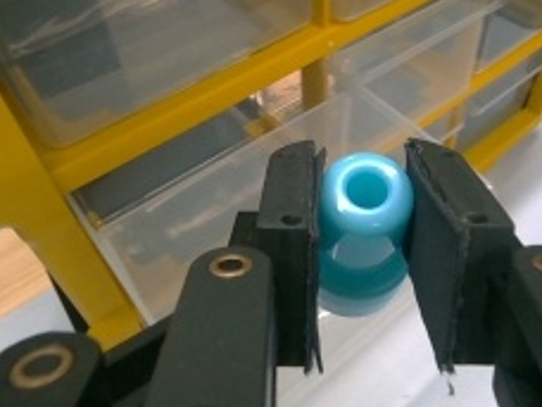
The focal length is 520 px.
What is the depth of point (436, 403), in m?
0.311
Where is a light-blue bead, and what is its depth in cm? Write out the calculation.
Location: (367, 198)
Edge pixels: (366, 153), (366, 312)
Size in the image = 312 - 153 = 159 px
Physical size ≈ 3.0 cm
Depth = focal length × physical size / size in the image = 520 × 3.0 / 159 = 9.8 cm
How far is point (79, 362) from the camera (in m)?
0.058
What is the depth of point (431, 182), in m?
0.090
